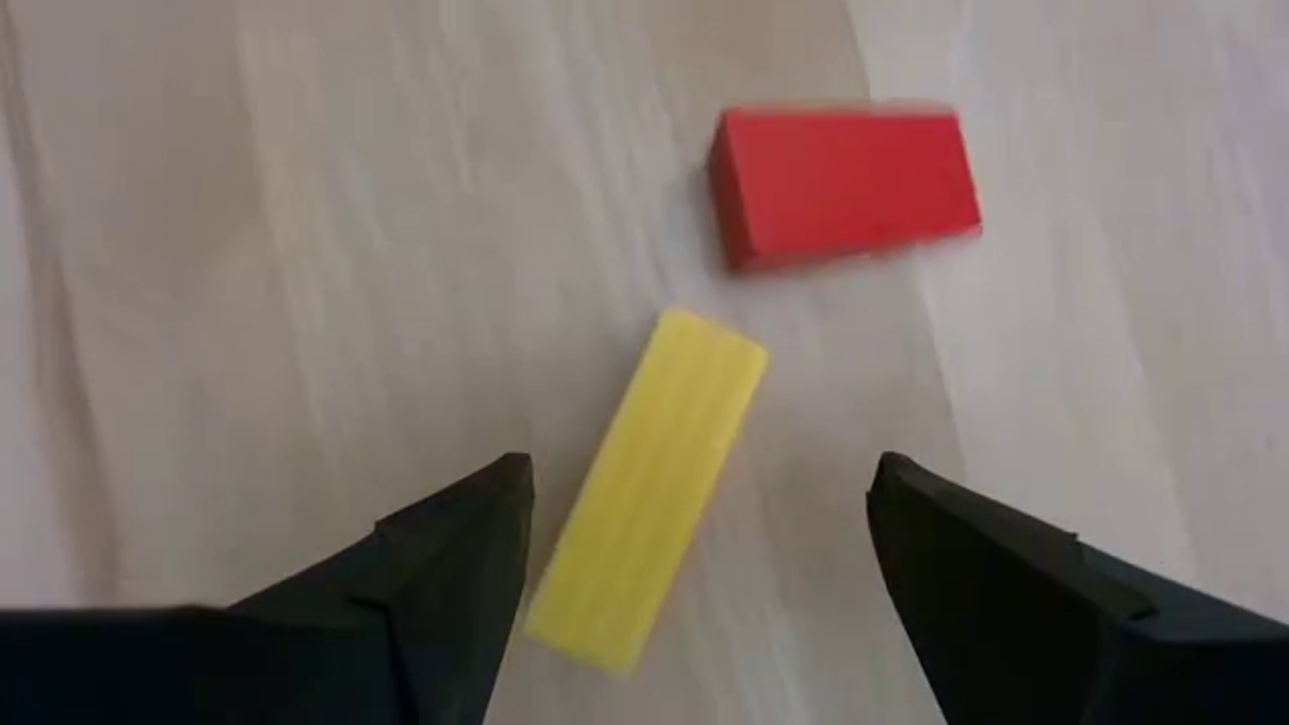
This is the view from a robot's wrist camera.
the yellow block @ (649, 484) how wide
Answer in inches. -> 0.9 inches.
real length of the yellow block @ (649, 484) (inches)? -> 2.9 inches.
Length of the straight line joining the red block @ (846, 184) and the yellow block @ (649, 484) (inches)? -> 2.9 inches.
